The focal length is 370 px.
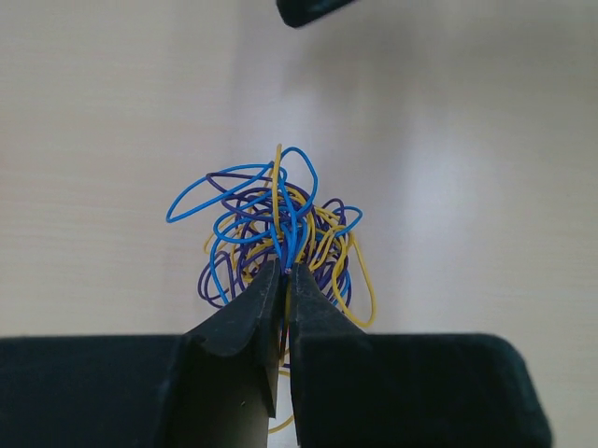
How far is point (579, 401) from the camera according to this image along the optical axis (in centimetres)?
22.0

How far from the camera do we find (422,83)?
25.3 centimetres

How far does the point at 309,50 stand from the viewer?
25.9cm

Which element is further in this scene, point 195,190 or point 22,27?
point 22,27

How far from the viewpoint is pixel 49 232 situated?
243 millimetres

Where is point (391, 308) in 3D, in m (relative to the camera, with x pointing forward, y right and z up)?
(0.231, 0.057, -0.050)

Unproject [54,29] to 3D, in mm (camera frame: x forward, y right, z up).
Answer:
(266, -181, 147)

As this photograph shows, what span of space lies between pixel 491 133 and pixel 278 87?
149mm

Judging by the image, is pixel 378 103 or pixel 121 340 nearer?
pixel 121 340

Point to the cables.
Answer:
[280, 224]

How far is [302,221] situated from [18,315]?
0.672ft

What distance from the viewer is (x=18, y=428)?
0.029 metres

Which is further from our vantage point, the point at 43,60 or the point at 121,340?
the point at 43,60

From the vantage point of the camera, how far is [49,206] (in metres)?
0.245

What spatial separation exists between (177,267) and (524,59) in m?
0.279

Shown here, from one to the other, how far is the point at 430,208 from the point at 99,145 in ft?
0.753

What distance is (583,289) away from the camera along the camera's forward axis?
0.754 feet

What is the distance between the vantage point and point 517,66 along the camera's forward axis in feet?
0.833
